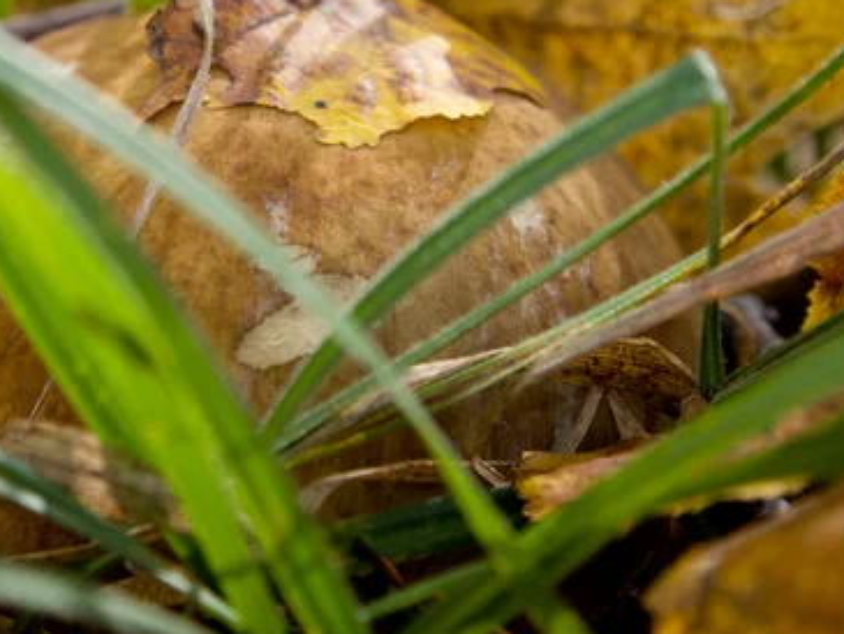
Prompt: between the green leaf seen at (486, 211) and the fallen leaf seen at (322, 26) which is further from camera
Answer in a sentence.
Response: Measured from the camera, the farther of the green leaf seen at (486, 211) and the fallen leaf seen at (322, 26) is the fallen leaf.

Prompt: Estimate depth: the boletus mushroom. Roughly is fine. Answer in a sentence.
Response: Measured from the camera, the boletus mushroom is 26 cm away.

